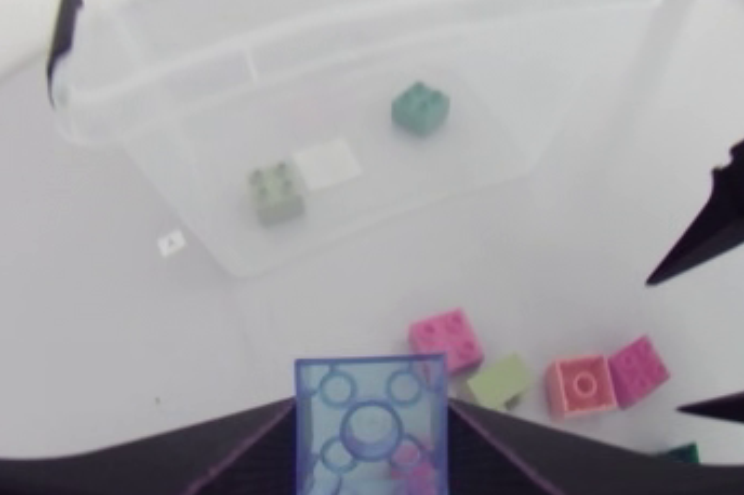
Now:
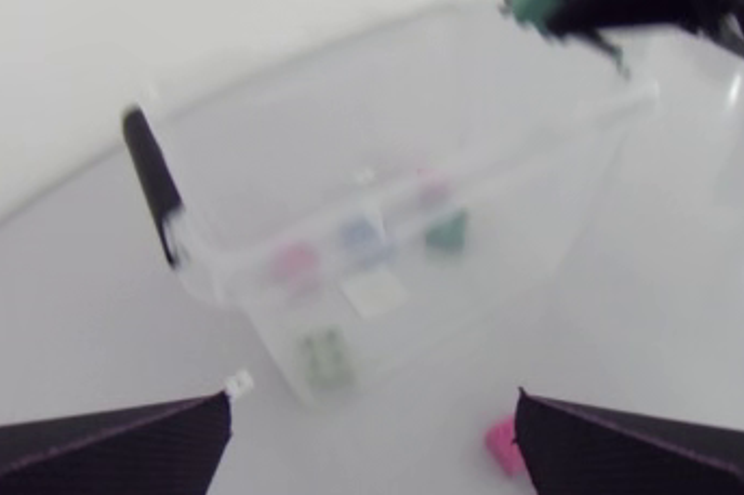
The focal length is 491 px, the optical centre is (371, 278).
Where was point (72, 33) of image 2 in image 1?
out of view
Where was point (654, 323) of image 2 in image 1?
[637, 251]
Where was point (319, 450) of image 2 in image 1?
[232, 320]
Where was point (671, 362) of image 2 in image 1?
[647, 299]
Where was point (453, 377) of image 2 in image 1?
[391, 264]
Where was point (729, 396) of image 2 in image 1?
[707, 356]
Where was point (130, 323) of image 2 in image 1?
[86, 175]
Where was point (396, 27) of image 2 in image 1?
out of view
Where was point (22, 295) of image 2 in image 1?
out of view
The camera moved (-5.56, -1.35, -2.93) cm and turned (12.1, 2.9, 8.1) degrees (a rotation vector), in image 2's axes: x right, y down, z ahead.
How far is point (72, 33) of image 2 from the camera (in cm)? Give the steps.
In image 1: out of view, so can't triangulate
Depth ≈ 41.5 cm
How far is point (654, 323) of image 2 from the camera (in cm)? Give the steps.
In image 1: (637, 251)
Lens distortion: too large to triangulate
Depth ≈ 34.2 cm
